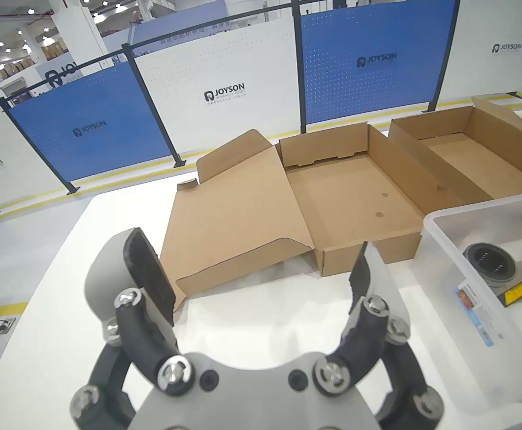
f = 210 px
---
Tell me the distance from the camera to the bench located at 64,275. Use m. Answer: The bench located at 64,275 appears at a camera distance of 0.40 m.
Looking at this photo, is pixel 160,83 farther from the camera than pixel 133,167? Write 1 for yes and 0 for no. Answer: 0
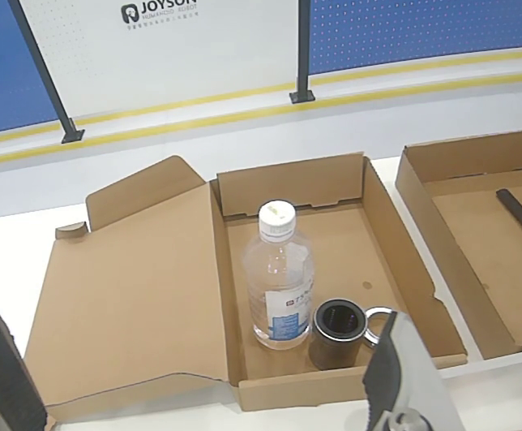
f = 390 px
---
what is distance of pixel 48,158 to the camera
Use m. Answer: Pixel 48,158 appears at a camera distance of 2.35 m.
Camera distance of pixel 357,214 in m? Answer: The distance from the camera to pixel 357,214 is 0.59 m.
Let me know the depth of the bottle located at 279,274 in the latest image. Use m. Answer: The scene depth at the bottle located at 279,274 in the latest image is 0.35 m.
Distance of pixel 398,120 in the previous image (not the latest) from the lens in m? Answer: Pixel 398,120 in the previous image (not the latest) sits 0.49 m from the camera.
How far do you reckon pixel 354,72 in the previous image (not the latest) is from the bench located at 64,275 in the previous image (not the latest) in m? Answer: The estimated distance from the bench located at 64,275 in the previous image (not the latest) to pixel 354,72 in the previous image (not the latest) is 2.69 m.
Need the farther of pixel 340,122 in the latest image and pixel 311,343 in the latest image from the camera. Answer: Seen from the camera, of pixel 340,122 in the latest image and pixel 311,343 in the latest image the further one is pixel 340,122 in the latest image.
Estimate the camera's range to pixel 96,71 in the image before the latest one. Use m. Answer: Pixel 96,71 in the image before the latest one is at a depth of 1.92 m.
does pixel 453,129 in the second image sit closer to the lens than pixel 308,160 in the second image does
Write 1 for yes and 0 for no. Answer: 0
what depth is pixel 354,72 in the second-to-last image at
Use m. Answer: Pixel 354,72 in the second-to-last image is at a depth of 2.16 m.
